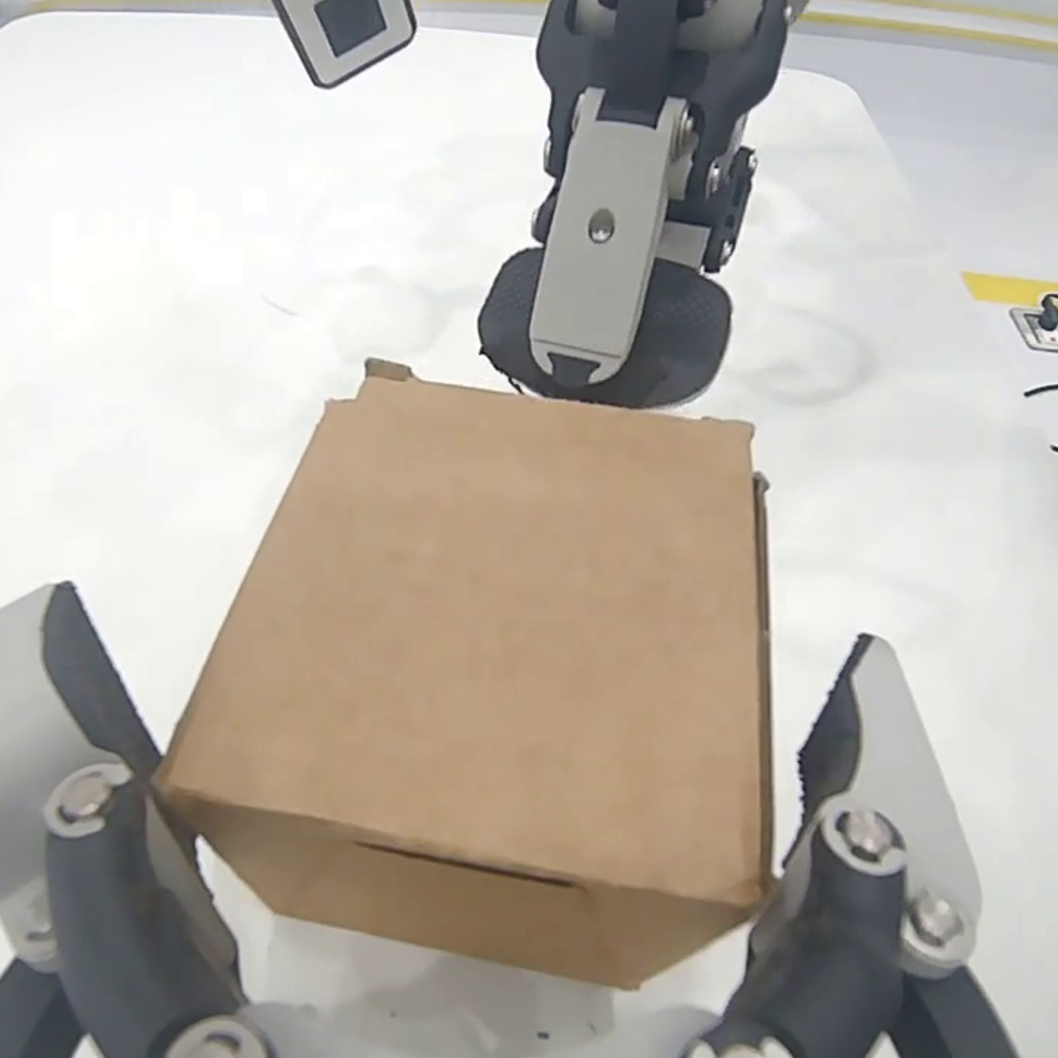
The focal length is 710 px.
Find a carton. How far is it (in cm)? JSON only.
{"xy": [497, 642], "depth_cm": 10.3}
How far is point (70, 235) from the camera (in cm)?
31.3
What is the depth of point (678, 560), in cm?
11.5
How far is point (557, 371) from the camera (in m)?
0.15
